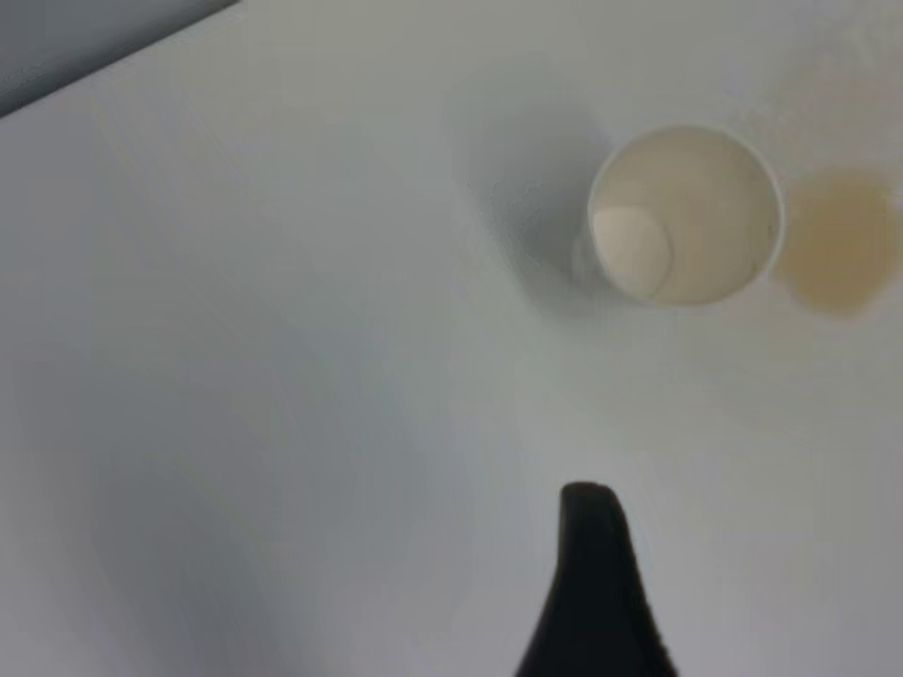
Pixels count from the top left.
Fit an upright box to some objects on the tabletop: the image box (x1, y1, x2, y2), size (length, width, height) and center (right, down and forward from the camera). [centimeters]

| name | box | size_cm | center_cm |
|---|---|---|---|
| white paper cup | [574, 126, 784, 306] | [8.2, 7.0, 11.1] | [11.4, -5.9, 46.1] |

